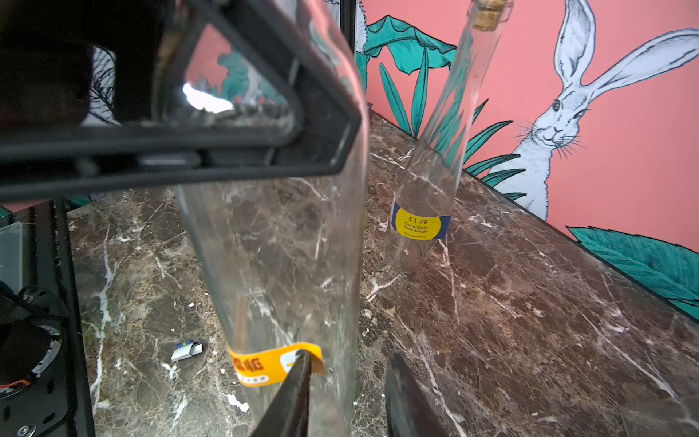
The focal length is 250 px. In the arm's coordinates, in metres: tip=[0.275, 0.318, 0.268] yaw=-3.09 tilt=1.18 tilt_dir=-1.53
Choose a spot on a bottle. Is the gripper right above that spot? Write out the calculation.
Bottle: at (426, 192)
Where the gripper would land: (341, 425)
Error right in the picture: about 0.092 m
Error up in the picture: about 0.186 m
Picture right, in the arm's axes = (cos(yaw), sin(yaw)) = (cos(-3.09), sin(-3.09)) = (-0.999, -0.052)
Picture up, in the arm's axes = (-sin(yaw), cos(yaw)) = (0.052, -0.999)
Move = error right * picture right + error up * picture up = 0.092 * (-0.999, -0.052) + 0.186 * (0.052, -0.999) = (-0.082, -0.191) m
New position = tip + move = (0.275, 0.318) + (-0.082, -0.191) = (0.193, 0.127) m
Length of the move = sqrt((-0.082)^2 + (-0.191)^2) = 0.208 m
Lined up (within 0.02 m)? 0.208 >= 0.02, so no
